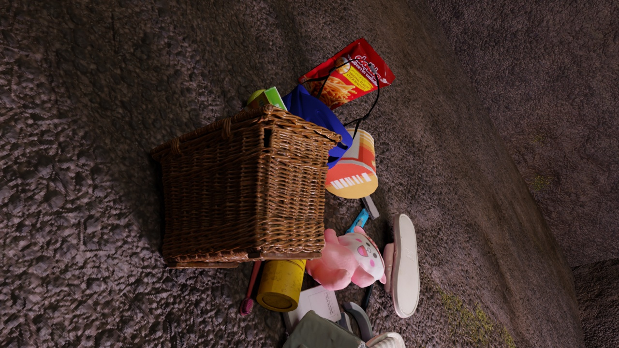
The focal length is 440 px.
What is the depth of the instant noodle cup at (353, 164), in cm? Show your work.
Edge pixels: (357, 129), (357, 198)
Real size ≈ 15.9 cm
Size in the image = 198 - 129 = 69 px
Distance = focal length × real size / size in the image = 440 × 15.9 / 69 = 101.4 cm
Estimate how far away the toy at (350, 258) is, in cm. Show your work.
Edge pixels: (305, 265), (384, 265)
Real size ≈ 16.1 cm
Size in the image = 384 - 305 = 79 px
Distance = focal length × real size / size in the image = 440 × 16.1 / 79 = 89.7 cm
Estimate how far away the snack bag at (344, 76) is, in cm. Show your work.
Edge pixels: (310, 94), (375, 51)
Real size ≈ 18.4 cm
Size in the image = √((375 - 310)² + (94 - 51)²) = 78 px
Distance = focal length × real size / size in the image = 440 × 18.4 / 78 = 103.8 cm
